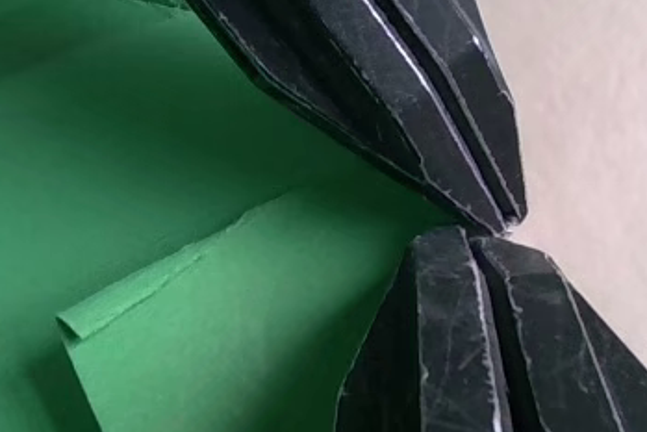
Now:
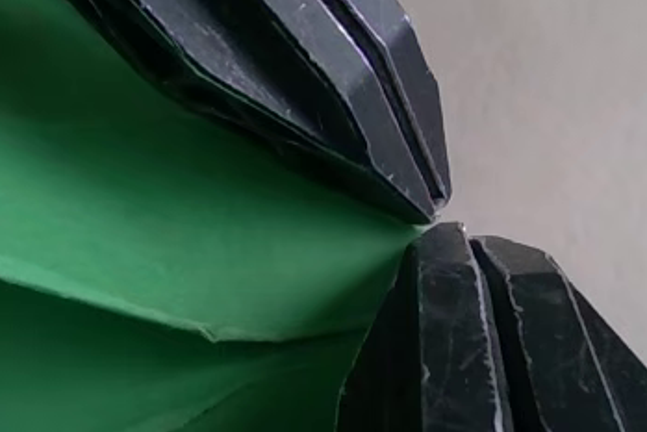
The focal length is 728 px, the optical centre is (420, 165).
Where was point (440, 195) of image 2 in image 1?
moved
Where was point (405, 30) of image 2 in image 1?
moved
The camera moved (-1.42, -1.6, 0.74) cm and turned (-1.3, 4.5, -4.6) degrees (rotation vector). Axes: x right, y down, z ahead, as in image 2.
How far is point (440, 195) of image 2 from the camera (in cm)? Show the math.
Match in image 1: it moved, so can't triangulate
Depth by eye ≈ 10.4 cm
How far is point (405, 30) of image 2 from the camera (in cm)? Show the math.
Match in image 1: it moved, so can't triangulate
Depth by eye ≈ 9.1 cm
